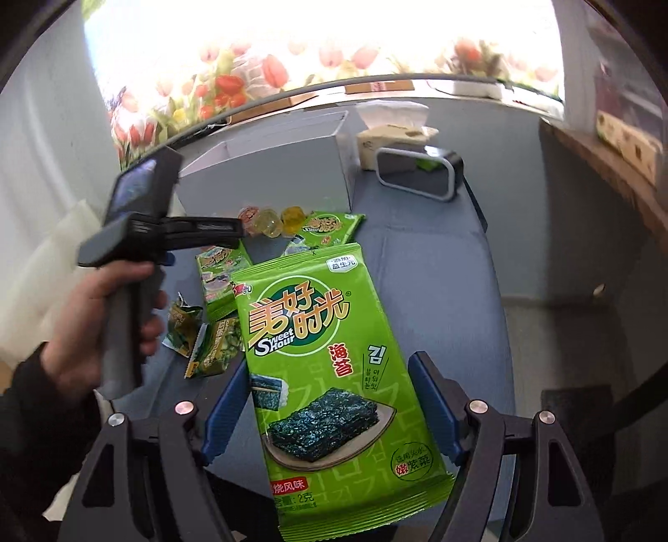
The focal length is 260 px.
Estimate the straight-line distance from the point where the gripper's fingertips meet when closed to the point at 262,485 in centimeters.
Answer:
12.8

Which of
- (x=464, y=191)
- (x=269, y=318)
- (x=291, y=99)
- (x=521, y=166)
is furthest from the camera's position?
(x=291, y=99)

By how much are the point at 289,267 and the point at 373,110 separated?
40.0cm

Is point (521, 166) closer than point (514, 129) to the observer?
No

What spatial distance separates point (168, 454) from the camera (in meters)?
0.048

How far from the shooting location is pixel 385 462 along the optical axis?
80 millimetres

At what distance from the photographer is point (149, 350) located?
16.8cm

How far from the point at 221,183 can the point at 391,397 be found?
1.227ft

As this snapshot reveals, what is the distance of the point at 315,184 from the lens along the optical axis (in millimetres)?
332

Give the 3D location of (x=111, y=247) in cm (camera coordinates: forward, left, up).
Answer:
(13.2, 15.5, 2.9)

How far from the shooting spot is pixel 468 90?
0.431m

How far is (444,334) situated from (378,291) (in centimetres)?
8.0

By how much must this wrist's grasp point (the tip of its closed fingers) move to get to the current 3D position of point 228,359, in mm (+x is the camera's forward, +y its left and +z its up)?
(84, 91, -28)

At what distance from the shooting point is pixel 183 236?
0.184 meters

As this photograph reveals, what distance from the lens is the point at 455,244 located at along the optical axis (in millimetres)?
277

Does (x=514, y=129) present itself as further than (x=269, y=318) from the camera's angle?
Yes

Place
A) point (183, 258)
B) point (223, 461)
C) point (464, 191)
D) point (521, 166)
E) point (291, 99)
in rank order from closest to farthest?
1. point (223, 461)
2. point (464, 191)
3. point (183, 258)
4. point (521, 166)
5. point (291, 99)

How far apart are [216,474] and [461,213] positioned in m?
0.415

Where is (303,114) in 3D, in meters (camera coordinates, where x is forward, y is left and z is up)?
(0.556, 0.068, 0.452)

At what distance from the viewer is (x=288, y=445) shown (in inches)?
3.36

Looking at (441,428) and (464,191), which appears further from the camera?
(464,191)

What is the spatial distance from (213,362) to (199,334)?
0.191ft

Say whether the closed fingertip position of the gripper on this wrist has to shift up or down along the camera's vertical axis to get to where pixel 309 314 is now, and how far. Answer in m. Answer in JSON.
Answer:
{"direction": "up", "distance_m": 0.024}

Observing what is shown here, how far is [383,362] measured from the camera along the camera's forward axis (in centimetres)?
10.4

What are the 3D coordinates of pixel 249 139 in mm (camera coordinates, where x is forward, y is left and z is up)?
(471, 175, 325)

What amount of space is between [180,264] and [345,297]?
0.363 m

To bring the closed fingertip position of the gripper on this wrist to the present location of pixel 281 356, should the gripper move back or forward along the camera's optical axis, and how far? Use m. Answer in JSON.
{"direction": "back", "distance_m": 0.022}
